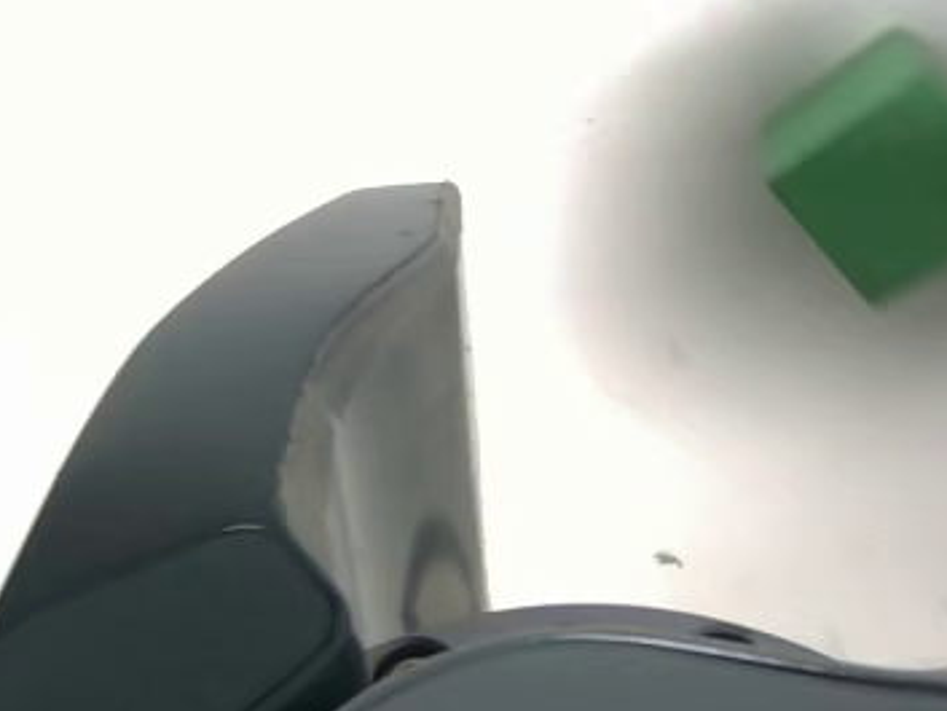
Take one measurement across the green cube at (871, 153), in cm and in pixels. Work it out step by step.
True size ≈ 5.1 cm
Edge pixels: (823, 81), (946, 264)
Size in the image = √((946 − 823)² + (264 − 81)²) = 220 px
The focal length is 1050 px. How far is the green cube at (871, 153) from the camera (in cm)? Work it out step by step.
Depth = focal length × true size / size in the image = 1050 × 5.1 / 220 = 24.3 cm
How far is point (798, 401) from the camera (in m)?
0.296
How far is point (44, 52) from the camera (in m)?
0.300
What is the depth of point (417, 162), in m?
0.289
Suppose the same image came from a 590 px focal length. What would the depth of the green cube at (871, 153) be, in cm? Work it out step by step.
Depth = focal length × true size / size in the image = 590 × 5.1 / 220 = 13.7 cm
